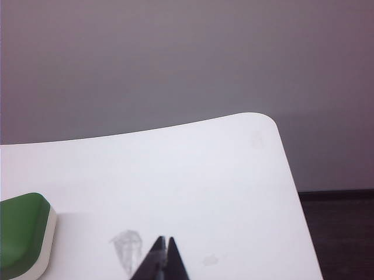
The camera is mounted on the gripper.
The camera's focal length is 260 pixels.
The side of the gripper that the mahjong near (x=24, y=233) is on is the left.
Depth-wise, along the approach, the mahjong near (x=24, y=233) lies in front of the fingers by 0.125 meters.
